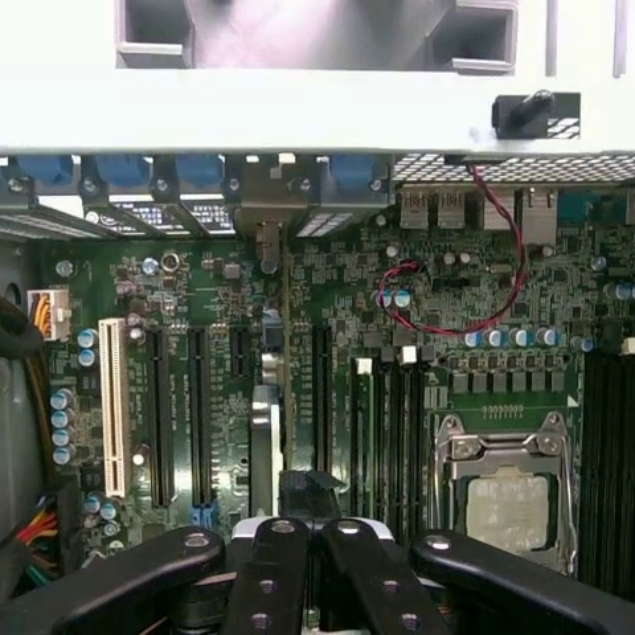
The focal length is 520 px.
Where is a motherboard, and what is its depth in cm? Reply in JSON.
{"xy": [437, 430], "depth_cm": 26.7}
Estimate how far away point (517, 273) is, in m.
0.263
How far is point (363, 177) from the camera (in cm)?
14.2
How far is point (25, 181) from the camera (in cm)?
14.6
